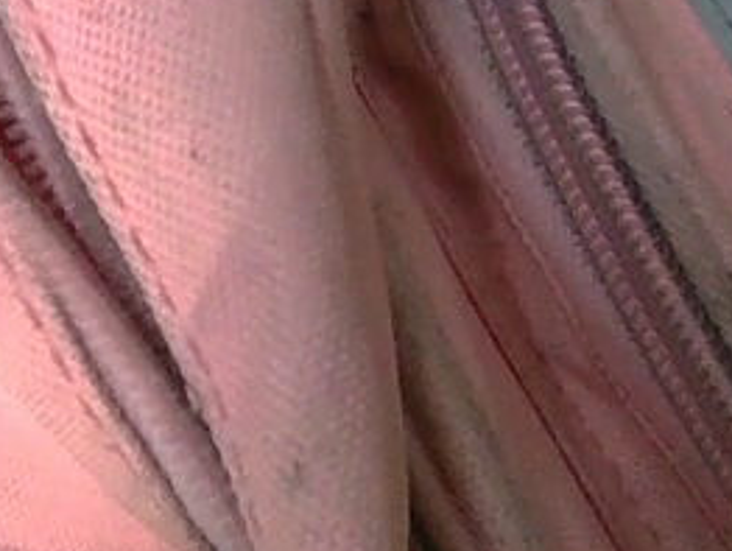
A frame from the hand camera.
Say the depth of the surface at 82,448. [metres] Format: JSON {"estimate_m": 0.086}
What's the depth of the surface at 219,527 in this frame in metres? Format: JSON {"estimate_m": 0.081}
nearer the camera? the surface at 241,219 or the surface at 683,306
Format: JSON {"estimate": "surface at 241,219"}
Which is farther away in this picture, the surface at 37,255 or the surface at 602,54? Format: JSON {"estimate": "surface at 602,54"}
Where along the depth axis is the surface at 440,359, counting from the camera in metres? Format: JSON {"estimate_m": 0.088}
